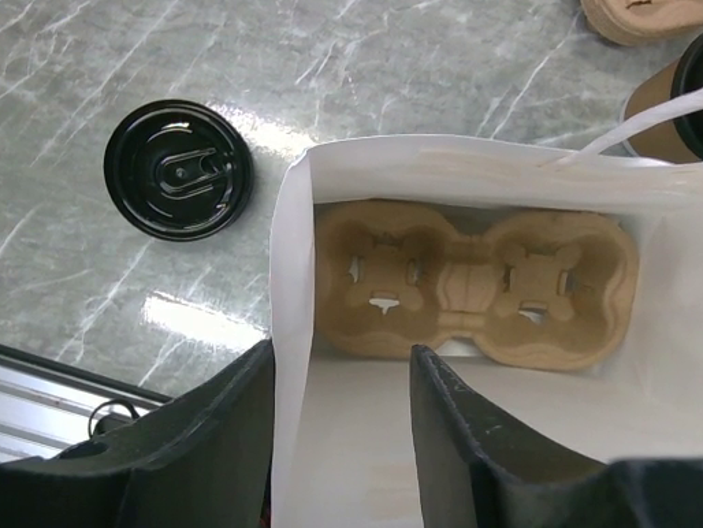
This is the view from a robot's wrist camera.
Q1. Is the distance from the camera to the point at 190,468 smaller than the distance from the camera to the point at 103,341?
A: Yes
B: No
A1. A: Yes

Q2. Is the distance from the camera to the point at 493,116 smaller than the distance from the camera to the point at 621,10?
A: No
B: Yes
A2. A: No

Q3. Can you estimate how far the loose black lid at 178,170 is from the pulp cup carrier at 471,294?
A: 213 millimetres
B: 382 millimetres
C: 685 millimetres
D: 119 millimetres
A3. A: 213 millimetres

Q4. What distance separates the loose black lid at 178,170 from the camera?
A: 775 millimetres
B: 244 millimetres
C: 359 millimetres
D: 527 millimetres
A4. C: 359 millimetres

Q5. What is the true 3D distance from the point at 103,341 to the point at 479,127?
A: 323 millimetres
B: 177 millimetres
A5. A: 323 millimetres

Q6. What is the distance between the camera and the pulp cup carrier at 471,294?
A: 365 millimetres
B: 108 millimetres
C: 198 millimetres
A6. A: 365 millimetres

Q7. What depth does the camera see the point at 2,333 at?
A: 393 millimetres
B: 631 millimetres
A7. A: 393 millimetres

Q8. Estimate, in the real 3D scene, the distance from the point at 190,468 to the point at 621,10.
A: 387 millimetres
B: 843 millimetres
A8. A: 387 millimetres

